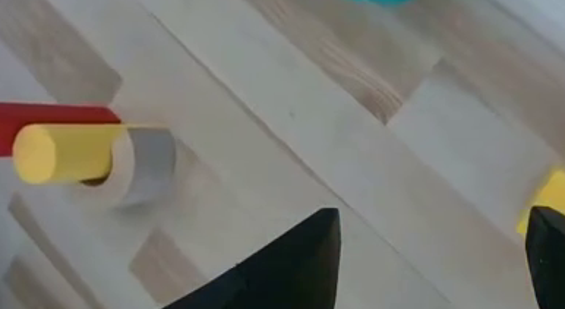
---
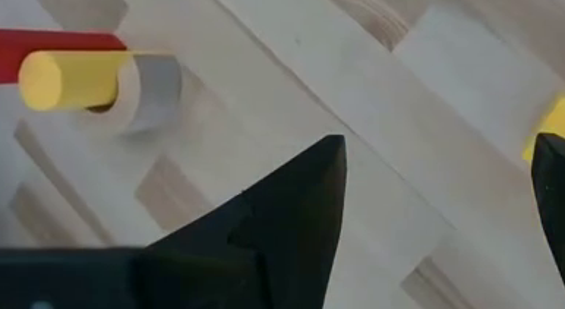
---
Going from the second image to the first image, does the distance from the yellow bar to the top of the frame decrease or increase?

increase

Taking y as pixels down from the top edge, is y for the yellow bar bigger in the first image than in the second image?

yes

